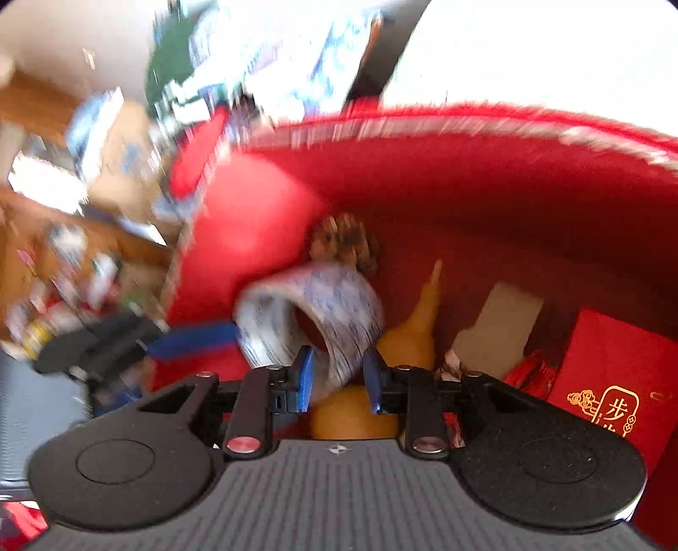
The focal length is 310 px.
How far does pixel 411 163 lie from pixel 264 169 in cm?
11.8

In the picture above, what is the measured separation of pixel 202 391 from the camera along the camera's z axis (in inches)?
2.92

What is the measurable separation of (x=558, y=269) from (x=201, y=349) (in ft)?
0.736

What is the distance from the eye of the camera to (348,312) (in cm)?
17.4

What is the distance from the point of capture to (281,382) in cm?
8.9

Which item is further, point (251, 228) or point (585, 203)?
point (251, 228)

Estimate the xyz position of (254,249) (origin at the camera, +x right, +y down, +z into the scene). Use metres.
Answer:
(-0.061, -0.018, 0.219)

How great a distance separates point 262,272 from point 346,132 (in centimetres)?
13.9

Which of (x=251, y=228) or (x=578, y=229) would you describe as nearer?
(x=578, y=229)

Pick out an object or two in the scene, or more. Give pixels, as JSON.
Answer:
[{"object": "tape roll", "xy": [313, 313]}]

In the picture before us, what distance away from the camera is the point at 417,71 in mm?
271

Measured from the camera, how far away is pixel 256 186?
206mm

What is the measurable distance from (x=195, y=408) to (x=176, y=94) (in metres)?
0.586

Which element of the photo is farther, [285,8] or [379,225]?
[285,8]

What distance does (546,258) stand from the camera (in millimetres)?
165

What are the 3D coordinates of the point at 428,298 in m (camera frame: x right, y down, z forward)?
(0.051, 0.014, 0.178)

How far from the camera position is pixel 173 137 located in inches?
22.09

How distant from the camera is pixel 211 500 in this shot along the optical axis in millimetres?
38
